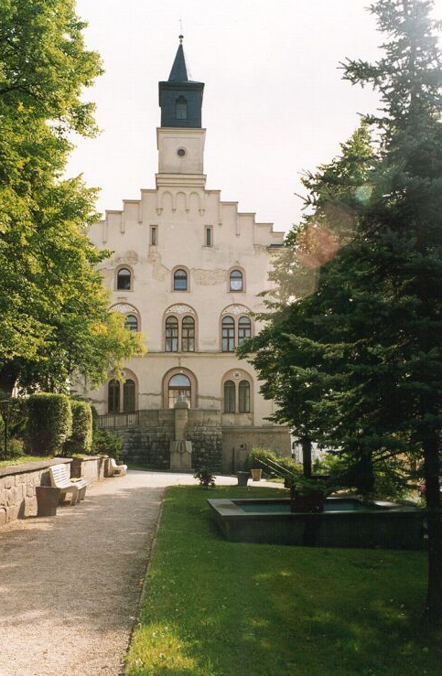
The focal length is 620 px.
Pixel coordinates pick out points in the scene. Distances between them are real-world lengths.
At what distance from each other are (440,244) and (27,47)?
9698mm

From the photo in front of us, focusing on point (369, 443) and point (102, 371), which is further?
point (102, 371)

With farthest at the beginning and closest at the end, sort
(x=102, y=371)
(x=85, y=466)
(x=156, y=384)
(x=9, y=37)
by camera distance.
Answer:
1. (x=156, y=384)
2. (x=102, y=371)
3. (x=85, y=466)
4. (x=9, y=37)

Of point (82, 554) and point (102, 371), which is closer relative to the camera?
point (82, 554)

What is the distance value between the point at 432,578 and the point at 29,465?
9.33m

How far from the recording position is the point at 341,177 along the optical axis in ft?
25.5

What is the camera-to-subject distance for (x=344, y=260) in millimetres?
7765

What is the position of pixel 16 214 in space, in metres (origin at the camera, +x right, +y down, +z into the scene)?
(-4.16, -2.52, 12.54)

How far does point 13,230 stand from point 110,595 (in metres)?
8.06

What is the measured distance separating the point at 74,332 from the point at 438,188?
1611 centimetres

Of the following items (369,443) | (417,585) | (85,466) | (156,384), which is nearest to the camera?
(369,443)

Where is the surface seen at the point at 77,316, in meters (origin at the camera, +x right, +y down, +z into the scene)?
(-4.57, -0.67, 19.54)

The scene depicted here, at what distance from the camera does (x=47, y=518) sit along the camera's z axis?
13.7m

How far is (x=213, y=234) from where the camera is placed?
4432 centimetres

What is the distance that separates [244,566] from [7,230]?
7759 mm

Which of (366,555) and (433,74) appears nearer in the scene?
(433,74)

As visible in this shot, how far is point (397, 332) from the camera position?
7.40 metres

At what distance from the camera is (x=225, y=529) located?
11244 millimetres

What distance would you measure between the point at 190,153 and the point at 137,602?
137ft

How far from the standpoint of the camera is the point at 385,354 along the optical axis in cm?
727

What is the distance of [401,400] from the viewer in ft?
23.6

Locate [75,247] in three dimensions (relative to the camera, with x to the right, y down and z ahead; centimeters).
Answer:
(-363, -226, 1537)

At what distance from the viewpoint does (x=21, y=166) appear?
12.9 metres
